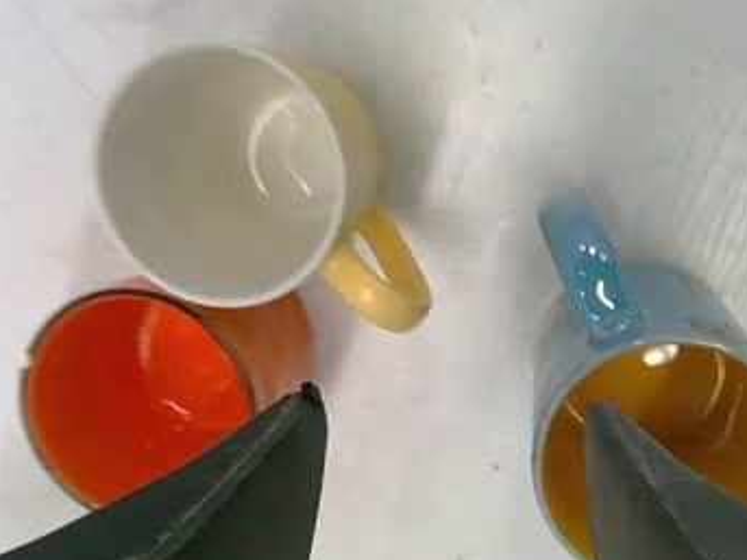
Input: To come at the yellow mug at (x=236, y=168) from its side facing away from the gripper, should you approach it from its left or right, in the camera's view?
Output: left
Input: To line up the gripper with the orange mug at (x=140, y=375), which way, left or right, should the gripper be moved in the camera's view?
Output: left
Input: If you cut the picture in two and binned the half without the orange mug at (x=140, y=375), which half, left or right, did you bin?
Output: right
